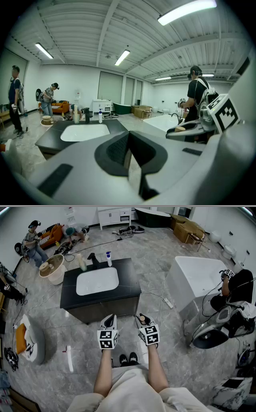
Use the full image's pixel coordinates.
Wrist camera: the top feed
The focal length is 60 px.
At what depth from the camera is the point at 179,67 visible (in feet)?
6.946

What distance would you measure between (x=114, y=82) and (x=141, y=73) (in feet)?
6.151

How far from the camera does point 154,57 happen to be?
178.0cm

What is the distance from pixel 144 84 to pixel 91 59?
12.756 ft

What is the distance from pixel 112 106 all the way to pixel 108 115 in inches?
36.21

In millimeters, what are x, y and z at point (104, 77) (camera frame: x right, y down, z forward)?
(-1370, -1439, 3248)

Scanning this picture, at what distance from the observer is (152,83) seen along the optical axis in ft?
16.608

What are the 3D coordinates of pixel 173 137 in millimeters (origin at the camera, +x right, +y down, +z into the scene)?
(115, 90, 119)

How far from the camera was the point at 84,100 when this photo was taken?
8.995 ft

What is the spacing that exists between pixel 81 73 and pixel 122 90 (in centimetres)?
255.7

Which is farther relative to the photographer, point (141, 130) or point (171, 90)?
point (171, 90)

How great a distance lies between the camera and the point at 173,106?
12.351 ft

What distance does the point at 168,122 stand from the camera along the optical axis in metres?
1.901

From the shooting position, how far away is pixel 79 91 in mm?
2591

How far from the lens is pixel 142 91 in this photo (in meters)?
4.595

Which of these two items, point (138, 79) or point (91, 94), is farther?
point (138, 79)

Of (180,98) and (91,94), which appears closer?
(91,94)
